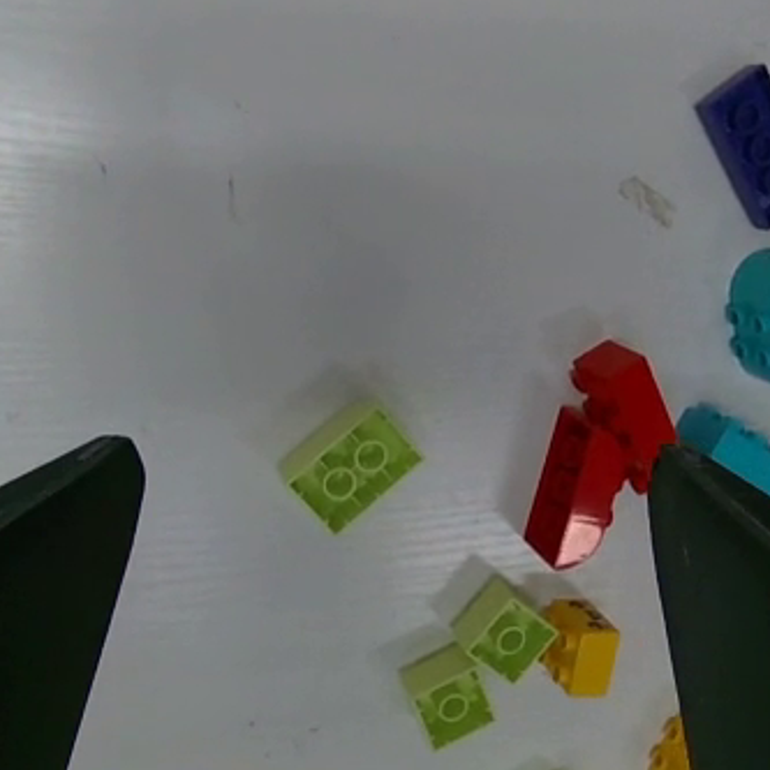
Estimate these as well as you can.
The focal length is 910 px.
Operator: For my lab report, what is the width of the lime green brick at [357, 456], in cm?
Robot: 4.6
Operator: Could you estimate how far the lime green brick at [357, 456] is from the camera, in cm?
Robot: 34.9
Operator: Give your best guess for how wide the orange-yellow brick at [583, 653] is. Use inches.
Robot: 1.2
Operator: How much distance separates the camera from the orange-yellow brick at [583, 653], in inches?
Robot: 15.5
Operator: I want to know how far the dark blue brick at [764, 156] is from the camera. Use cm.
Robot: 38.9
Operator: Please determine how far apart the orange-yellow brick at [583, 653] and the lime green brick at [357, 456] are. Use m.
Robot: 0.139
